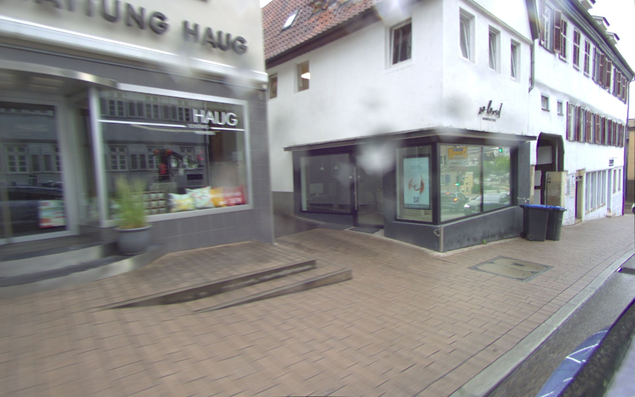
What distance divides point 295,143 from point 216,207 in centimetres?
504

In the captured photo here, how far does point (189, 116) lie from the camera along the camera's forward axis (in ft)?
28.9

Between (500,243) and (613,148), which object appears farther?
(613,148)

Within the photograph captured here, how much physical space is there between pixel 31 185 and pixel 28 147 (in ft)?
3.00

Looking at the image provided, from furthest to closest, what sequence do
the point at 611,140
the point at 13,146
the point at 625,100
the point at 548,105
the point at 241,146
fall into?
1. the point at 625,100
2. the point at 611,140
3. the point at 548,105
4. the point at 13,146
5. the point at 241,146

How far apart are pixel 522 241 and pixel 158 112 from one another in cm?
1093

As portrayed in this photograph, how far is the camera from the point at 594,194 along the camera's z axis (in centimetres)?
1766

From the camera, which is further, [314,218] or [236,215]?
[314,218]

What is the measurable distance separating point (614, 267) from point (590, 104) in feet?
43.8

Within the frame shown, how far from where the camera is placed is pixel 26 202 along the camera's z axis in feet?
27.6

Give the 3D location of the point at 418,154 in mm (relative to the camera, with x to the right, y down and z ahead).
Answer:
(4190, -1539, 13084)

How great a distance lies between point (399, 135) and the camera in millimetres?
7660

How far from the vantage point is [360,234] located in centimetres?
861

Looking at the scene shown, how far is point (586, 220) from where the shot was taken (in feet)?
54.0

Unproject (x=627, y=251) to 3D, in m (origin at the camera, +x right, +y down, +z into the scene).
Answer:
(7.99, 1.40, 8.36)

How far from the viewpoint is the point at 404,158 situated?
1118cm

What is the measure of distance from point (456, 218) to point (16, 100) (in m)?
8.74

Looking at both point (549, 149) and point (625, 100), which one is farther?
point (625, 100)

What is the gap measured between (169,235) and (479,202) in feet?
25.5

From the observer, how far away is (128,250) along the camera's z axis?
15.9ft

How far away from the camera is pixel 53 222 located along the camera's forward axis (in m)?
5.44

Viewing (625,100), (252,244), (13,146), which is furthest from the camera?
(625,100)

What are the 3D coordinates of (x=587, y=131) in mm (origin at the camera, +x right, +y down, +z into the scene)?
(13461, -2992, 16139)
